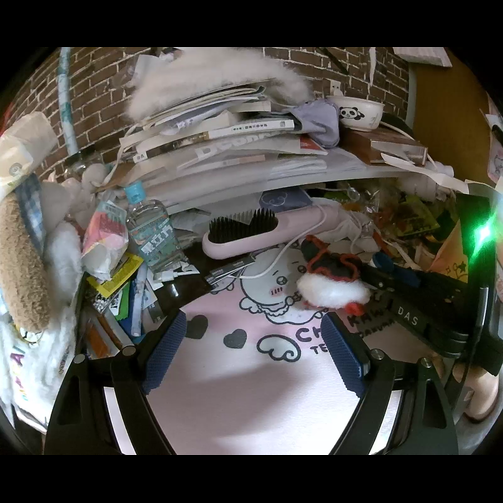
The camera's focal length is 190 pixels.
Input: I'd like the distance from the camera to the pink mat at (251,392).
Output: 0.136 metres
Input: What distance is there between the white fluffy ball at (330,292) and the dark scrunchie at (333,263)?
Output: 0.027 metres
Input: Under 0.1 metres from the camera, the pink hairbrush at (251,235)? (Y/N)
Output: N
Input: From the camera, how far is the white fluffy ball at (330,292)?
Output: 0.158 metres
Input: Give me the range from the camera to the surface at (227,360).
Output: 0.156 metres
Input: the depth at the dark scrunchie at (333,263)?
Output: 0.165 metres
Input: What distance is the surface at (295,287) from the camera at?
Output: 0.208 metres
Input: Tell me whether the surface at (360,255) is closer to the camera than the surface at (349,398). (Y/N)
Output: N
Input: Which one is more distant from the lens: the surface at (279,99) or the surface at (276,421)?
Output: The surface at (279,99)
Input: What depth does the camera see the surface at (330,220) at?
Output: 0.253 metres
